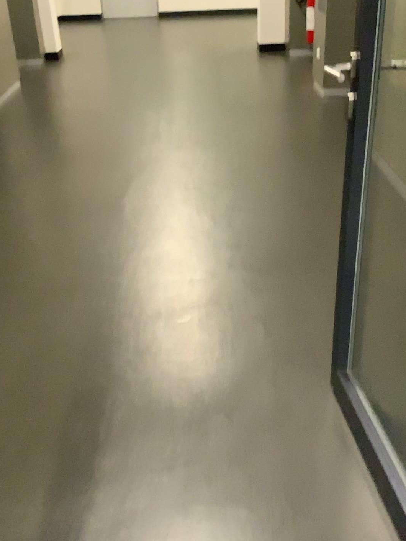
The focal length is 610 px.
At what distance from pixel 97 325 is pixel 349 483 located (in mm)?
1196

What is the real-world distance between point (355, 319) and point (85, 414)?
3.01 feet

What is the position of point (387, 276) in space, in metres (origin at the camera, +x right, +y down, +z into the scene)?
(0.58, 0.02, 1.92)

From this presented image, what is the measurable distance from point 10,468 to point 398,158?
2.42m

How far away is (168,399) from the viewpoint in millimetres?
2058

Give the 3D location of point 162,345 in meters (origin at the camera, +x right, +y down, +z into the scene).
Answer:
(-0.15, 0.28, 2.34)

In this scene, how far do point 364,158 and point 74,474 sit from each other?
1215 mm

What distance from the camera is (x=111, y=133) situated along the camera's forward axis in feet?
15.6

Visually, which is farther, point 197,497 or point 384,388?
point 384,388

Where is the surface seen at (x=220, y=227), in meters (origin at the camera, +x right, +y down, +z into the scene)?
(0.09, -0.22, 3.21)

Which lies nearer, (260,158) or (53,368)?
(53,368)

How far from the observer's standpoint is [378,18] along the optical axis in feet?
4.84

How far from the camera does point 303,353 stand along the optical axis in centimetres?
222

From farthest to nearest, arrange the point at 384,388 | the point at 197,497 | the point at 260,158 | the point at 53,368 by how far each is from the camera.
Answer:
the point at 260,158, the point at 53,368, the point at 384,388, the point at 197,497

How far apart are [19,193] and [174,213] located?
1038 millimetres

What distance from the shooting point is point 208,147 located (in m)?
4.36

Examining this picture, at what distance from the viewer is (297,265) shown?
281 centimetres

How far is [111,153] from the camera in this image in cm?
436

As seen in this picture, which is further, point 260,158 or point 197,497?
point 260,158

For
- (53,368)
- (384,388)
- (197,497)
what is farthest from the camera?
(53,368)

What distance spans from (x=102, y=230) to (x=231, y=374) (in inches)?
54.2

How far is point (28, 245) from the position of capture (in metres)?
3.14

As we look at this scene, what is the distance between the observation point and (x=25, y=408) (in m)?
2.06
